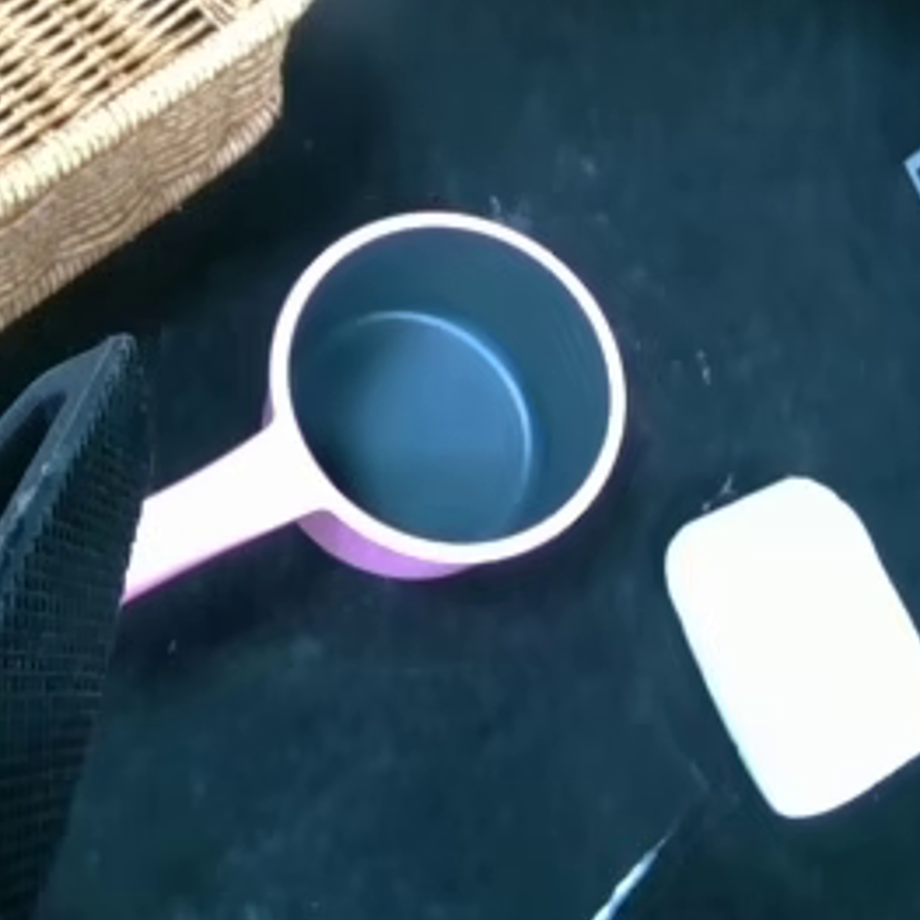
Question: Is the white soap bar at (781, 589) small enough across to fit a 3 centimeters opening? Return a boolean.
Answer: False

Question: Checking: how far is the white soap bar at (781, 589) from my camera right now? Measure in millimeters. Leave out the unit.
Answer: 316

